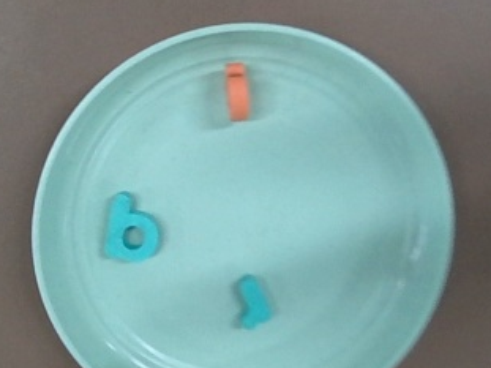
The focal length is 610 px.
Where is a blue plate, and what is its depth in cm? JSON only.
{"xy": [240, 274], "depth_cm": 31.1}
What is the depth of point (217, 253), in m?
0.307
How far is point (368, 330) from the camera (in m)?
0.319
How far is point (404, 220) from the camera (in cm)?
31.0
